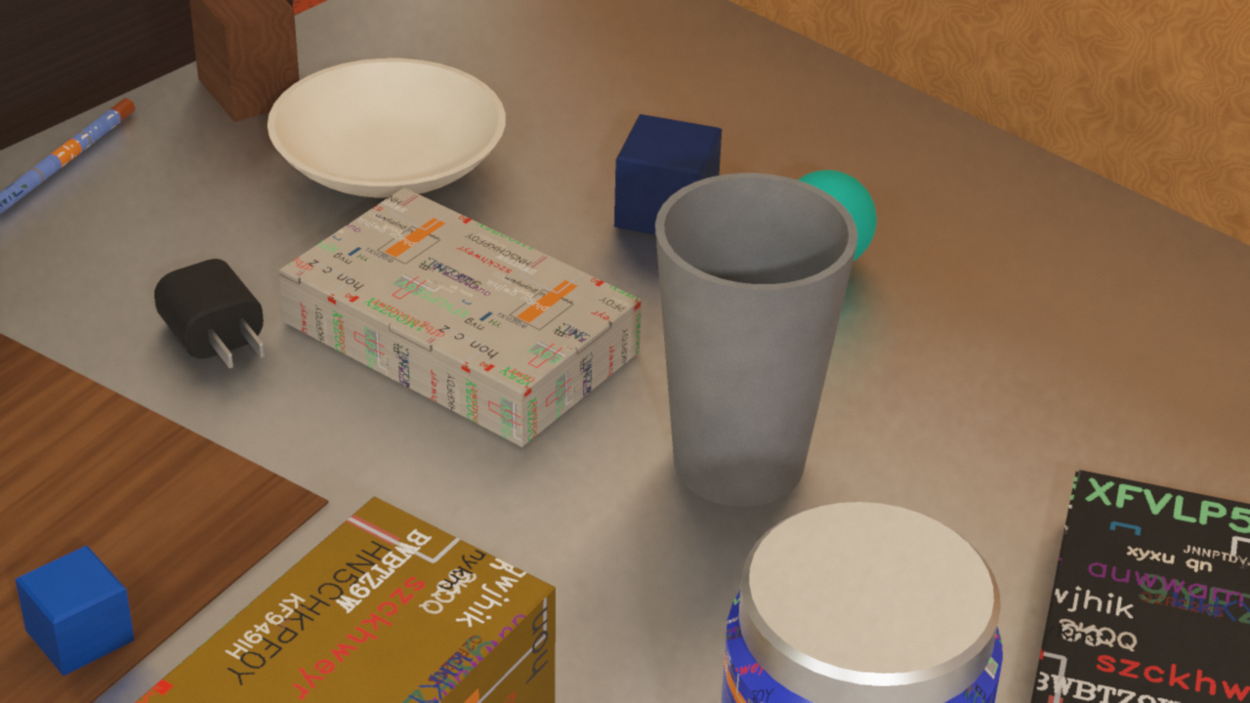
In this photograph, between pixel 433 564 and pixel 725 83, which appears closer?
pixel 433 564

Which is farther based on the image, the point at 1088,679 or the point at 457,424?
the point at 457,424

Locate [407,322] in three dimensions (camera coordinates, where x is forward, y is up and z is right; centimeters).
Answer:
(82.4, 1.1, -8.0)

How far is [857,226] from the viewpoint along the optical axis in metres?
0.88

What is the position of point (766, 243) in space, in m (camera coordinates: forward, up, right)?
(0.781, 0.038, 0.050)

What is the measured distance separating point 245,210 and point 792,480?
275 mm

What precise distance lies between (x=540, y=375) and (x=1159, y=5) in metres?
0.30

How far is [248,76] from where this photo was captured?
3.174ft

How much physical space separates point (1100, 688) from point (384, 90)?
0.44 metres

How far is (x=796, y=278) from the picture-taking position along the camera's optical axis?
0.78 meters

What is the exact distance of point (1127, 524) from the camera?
75.1cm

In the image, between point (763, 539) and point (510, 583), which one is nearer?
point (763, 539)

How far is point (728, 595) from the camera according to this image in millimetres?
754

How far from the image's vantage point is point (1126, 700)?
0.69 meters

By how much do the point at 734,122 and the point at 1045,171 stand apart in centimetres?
13.7

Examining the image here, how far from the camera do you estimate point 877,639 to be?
1.856 feet

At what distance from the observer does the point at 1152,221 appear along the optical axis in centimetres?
93.5
